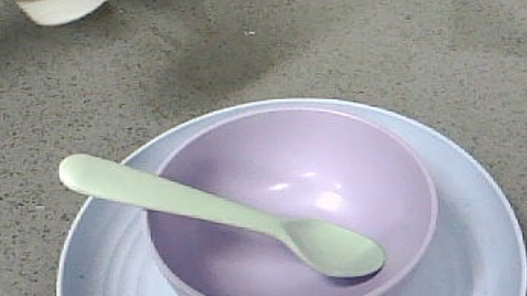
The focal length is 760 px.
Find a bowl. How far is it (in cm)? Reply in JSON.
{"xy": [291, 162], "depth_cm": 41.4}
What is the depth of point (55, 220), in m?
0.43
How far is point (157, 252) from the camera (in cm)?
32.7
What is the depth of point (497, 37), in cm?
55.4
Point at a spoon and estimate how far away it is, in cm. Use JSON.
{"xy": [335, 250], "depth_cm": 38.1}
